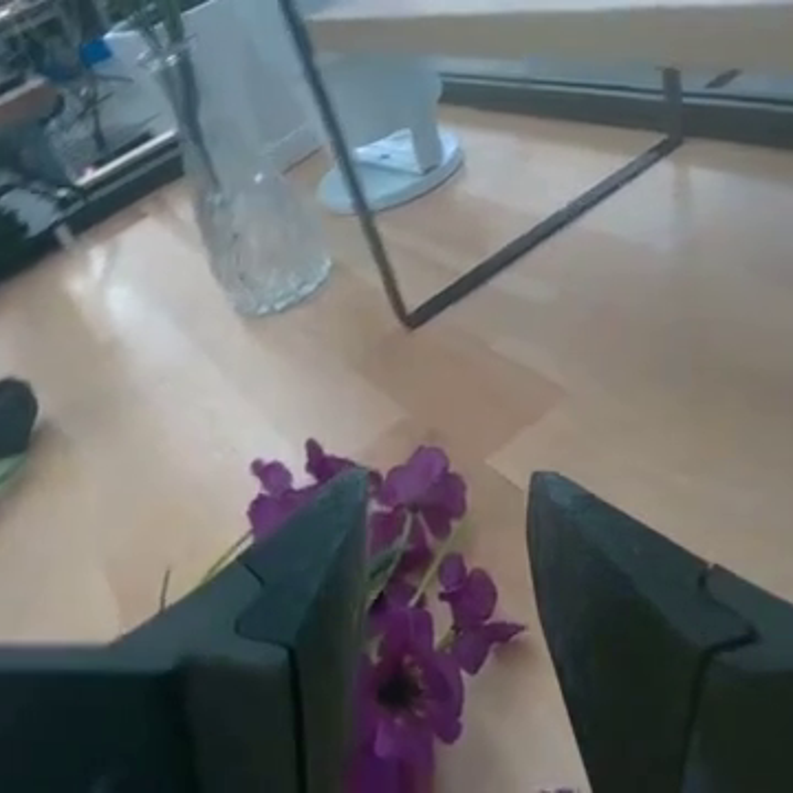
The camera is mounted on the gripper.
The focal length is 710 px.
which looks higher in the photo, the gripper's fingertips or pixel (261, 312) Pixel (261, 312).
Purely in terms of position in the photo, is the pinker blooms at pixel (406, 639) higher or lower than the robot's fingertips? Lower.
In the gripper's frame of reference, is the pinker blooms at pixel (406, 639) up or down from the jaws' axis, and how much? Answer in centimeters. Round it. Down by 5 centimeters.
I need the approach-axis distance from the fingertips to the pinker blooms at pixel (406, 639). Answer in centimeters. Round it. Approximately 3 centimeters.
